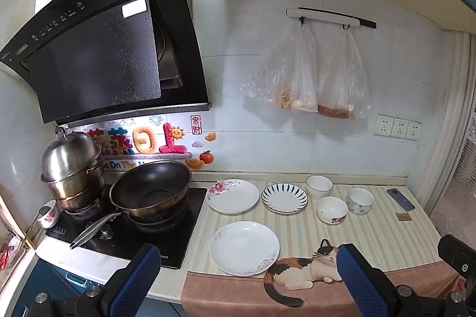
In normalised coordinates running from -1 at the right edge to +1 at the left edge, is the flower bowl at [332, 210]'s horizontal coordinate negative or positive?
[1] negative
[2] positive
[1]

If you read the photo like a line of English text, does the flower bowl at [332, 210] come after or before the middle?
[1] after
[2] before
[1]

